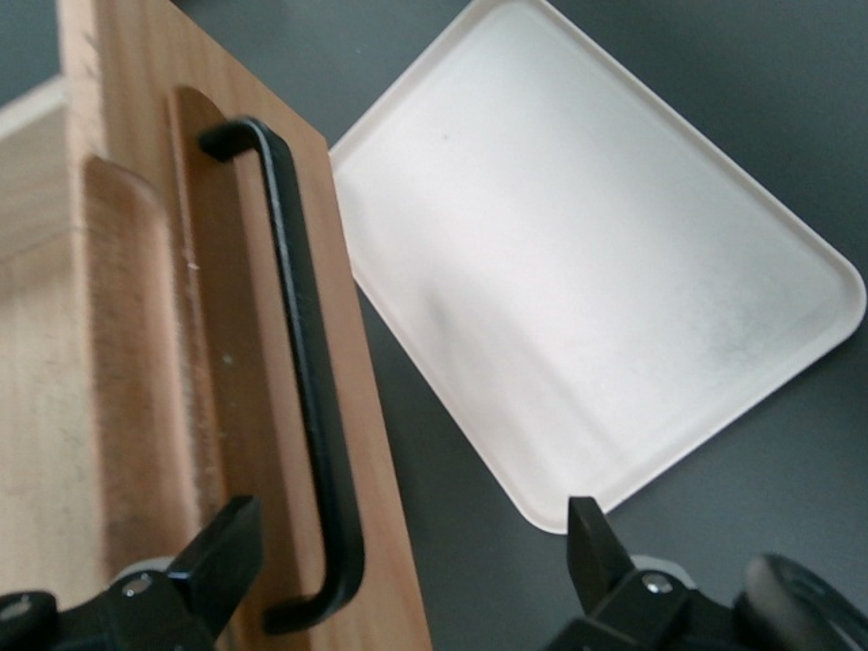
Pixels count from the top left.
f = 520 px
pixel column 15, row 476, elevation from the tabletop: 8.5 inches.
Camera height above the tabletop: 15.6 inches.
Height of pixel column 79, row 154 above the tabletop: 11.9 inches.
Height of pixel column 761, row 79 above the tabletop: 0.0 inches.
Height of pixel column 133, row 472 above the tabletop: 11.6 inches.
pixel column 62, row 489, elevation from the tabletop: 8.5 inches.
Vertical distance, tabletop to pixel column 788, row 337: 0.0 inches.
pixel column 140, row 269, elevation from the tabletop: 11.3 inches.
